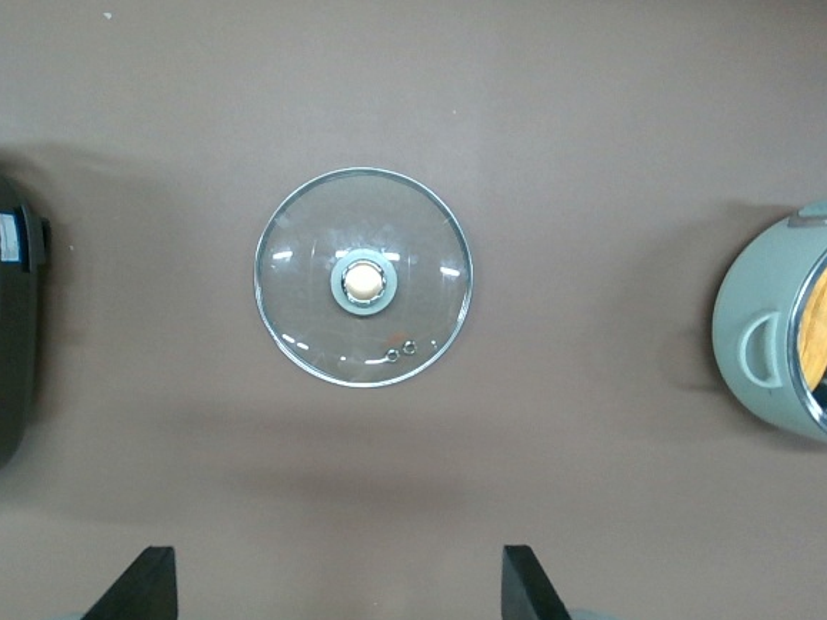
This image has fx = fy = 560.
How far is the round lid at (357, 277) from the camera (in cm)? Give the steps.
True span ≈ 23.9 cm
Edges: (254, 277), (472, 277)
Span in pixels = 472 - 254 = 218 px
Depth = focal length × true span / span in pixels = 560 × 23.9 / 218 = 61.4 cm
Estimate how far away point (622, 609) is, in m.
0.669
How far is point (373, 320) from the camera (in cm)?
61.8
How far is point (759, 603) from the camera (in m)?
0.670
